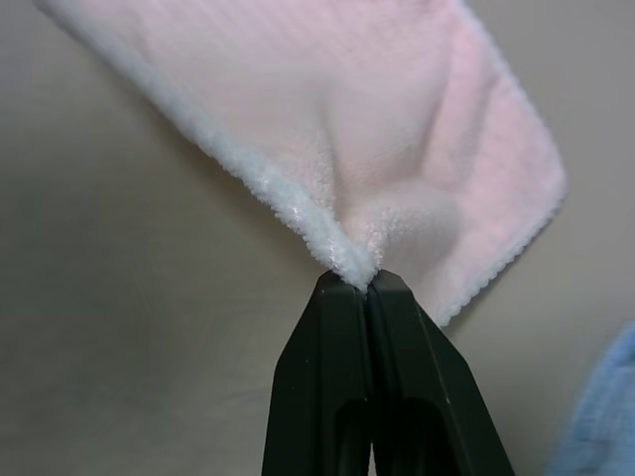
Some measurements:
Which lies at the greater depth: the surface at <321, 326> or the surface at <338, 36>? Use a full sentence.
Between the surface at <321, 326> and the surface at <338, 36>, the object deeper in the scene is the surface at <338, 36>.
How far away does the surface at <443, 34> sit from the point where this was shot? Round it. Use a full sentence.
Measured from the camera, the surface at <443, 34> is 19 centimeters away.
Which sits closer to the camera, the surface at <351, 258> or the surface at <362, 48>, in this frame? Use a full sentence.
When the surface at <351, 258> and the surface at <362, 48> are compared by distance to the camera, the closer is the surface at <351, 258>.
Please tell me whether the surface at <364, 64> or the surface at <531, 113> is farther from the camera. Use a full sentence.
Of the surface at <364, 64> and the surface at <531, 113>, the more remote from the camera is the surface at <531, 113>.
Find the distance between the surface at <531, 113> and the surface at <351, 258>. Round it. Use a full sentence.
Between the surface at <531, 113> and the surface at <351, 258>, the distance is 18 centimeters.
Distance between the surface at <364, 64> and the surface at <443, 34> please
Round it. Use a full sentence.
Measured in 3D, the distance from the surface at <364, 64> to the surface at <443, 34> is 6 centimeters.
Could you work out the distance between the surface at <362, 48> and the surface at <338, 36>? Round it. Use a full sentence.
The estimated distance from the surface at <338, 36> to the surface at <362, 48> is 1 centimeter.
